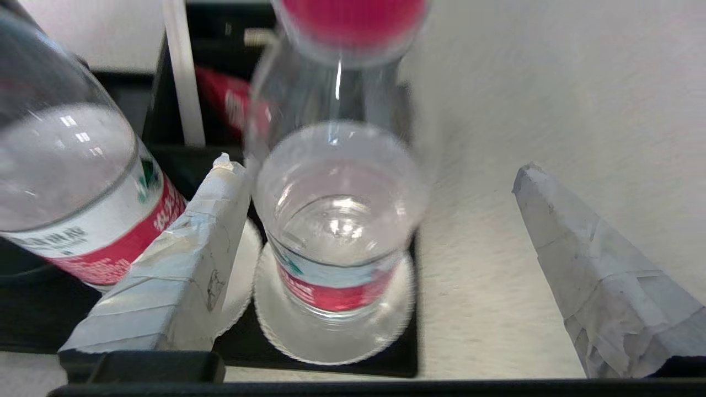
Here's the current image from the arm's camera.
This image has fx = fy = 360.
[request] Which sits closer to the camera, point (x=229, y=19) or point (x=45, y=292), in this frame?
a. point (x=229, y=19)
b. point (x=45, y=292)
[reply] b.
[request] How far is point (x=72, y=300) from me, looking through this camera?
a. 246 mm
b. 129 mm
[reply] a.
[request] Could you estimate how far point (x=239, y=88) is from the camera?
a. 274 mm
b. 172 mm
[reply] a.
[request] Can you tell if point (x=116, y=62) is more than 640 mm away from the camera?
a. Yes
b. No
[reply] b.
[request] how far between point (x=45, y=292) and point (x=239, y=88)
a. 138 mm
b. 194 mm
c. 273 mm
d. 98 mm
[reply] b.
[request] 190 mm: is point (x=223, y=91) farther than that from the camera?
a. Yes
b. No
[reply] a.
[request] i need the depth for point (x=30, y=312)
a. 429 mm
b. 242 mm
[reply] b.
